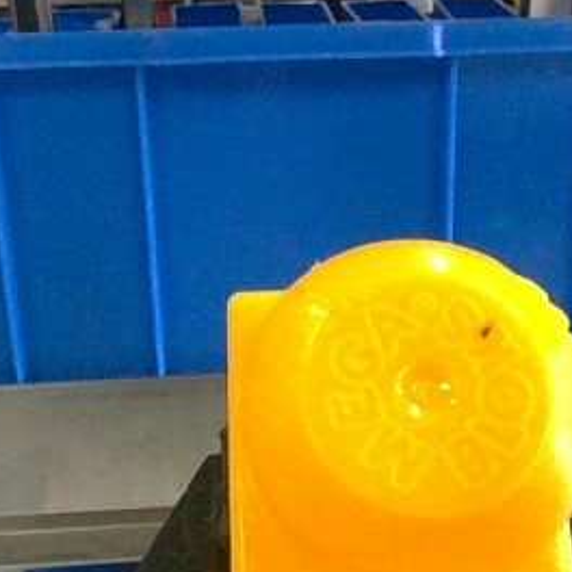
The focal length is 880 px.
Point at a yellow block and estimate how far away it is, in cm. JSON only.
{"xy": [419, 514], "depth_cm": 6.6}
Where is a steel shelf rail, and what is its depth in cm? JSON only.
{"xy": [105, 445], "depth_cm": 42.2}
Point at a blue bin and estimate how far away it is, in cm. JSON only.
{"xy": [300, 170], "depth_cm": 39.1}
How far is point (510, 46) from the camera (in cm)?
37.4
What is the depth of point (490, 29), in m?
0.372
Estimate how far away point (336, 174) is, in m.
0.394
